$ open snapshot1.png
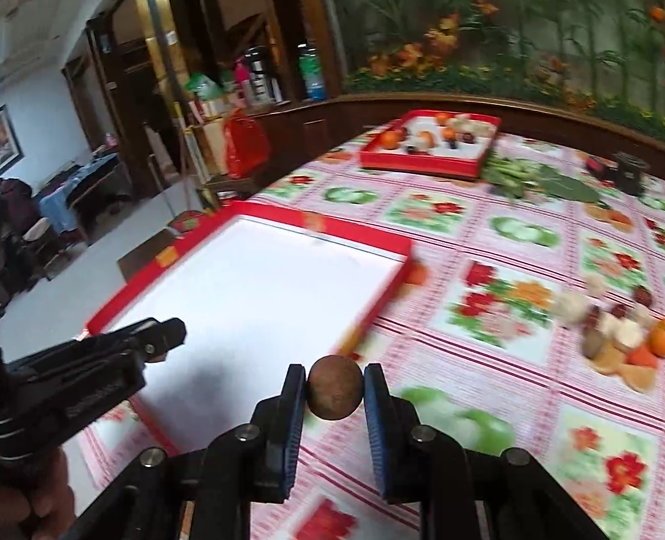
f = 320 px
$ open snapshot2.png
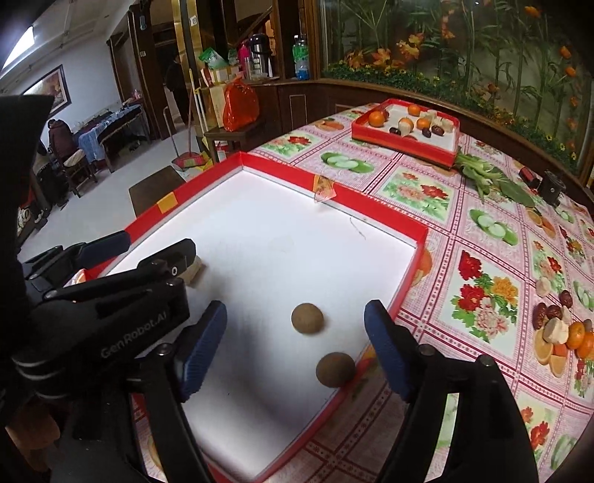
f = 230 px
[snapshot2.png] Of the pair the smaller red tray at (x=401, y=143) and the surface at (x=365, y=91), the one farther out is the surface at (x=365, y=91).
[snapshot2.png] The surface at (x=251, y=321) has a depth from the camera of fourteen centimetres.
